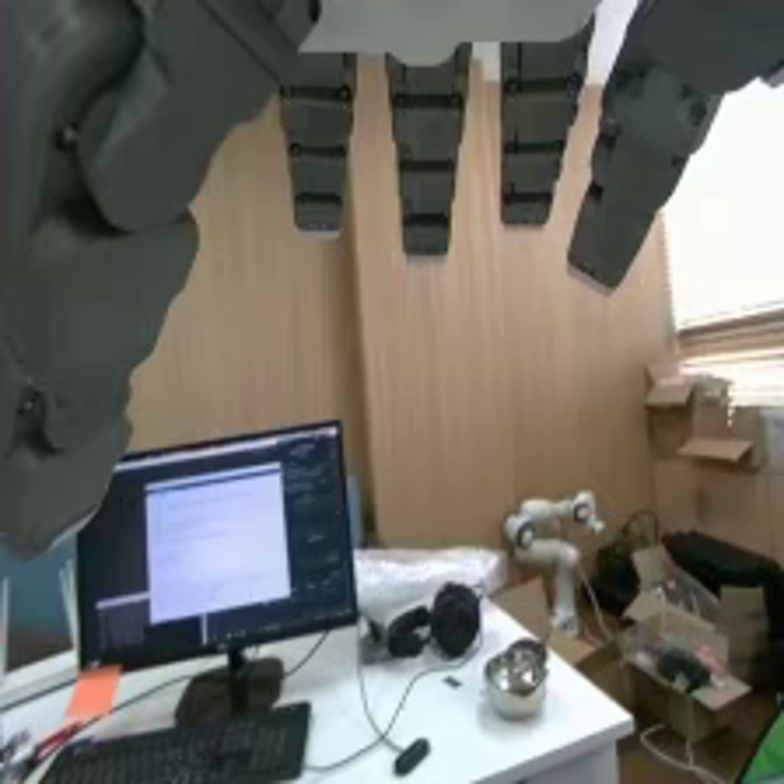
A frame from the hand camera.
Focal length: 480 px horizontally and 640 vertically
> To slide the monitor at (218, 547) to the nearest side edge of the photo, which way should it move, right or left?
left
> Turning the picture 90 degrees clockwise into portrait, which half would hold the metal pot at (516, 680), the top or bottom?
bottom
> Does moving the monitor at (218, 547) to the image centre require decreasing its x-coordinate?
no
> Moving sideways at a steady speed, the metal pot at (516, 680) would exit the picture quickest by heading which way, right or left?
right
